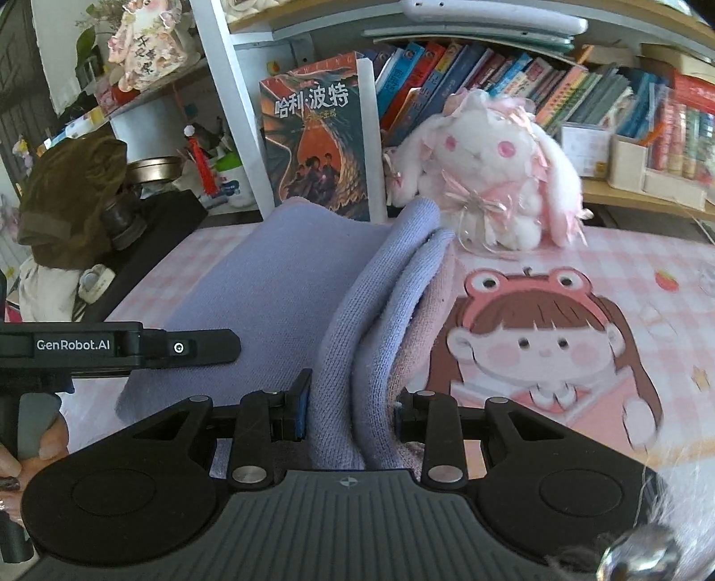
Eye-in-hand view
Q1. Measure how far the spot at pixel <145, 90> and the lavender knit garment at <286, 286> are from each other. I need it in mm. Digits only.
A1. 635

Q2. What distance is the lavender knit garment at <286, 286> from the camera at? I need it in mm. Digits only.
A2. 168

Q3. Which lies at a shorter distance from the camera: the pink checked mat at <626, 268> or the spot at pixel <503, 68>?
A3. pink checked mat at <626, 268>

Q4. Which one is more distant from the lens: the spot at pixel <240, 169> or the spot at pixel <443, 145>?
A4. spot at pixel <240, 169>

